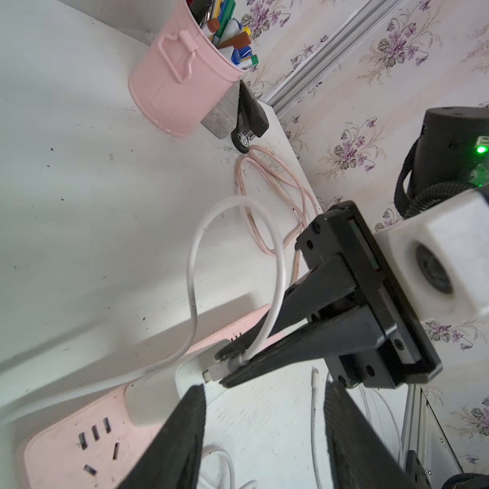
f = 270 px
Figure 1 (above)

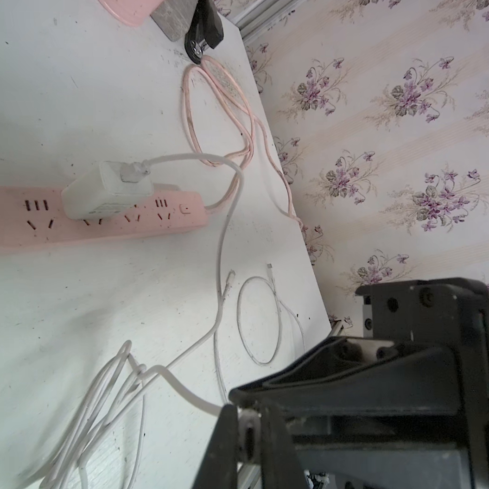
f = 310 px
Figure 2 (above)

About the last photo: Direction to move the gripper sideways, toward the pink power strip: left.
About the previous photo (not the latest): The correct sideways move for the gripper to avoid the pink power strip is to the right.
